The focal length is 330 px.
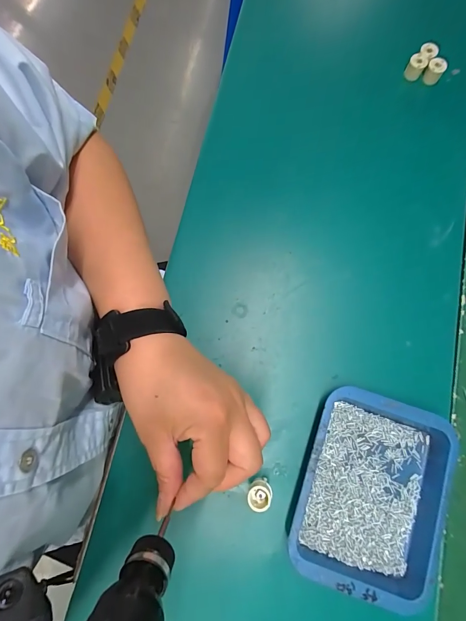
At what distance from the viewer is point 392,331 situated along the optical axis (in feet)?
1.085

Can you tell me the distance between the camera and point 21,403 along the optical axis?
0.556ft

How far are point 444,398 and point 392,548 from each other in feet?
0.462

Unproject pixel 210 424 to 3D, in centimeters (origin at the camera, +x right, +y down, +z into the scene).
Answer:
(-1.4, 7.1, 20.3)

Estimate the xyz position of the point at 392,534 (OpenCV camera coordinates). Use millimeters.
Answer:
(140, 196, 285)

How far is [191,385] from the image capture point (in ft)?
0.691

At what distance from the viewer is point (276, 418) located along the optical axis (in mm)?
315

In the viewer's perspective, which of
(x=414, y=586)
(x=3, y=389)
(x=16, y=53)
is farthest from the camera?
(x=414, y=586)

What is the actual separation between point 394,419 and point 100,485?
0.281m

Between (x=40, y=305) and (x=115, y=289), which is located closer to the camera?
(x=40, y=305)

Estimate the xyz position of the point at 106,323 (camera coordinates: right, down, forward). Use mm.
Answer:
(-93, 9, 238)

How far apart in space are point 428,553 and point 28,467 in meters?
0.312

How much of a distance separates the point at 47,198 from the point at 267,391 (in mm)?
243

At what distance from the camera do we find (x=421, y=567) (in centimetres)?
27.1

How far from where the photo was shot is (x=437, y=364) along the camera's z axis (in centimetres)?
32.0

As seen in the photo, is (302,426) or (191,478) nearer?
(191,478)

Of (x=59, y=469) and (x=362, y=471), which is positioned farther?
(x=362, y=471)

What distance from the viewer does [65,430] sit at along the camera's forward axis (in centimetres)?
21.6

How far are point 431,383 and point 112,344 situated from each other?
29.4 cm

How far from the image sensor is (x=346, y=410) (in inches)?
12.08

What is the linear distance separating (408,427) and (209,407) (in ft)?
0.700

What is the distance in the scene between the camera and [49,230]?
0.754 feet

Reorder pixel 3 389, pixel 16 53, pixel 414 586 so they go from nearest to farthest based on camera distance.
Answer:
pixel 3 389 → pixel 16 53 → pixel 414 586
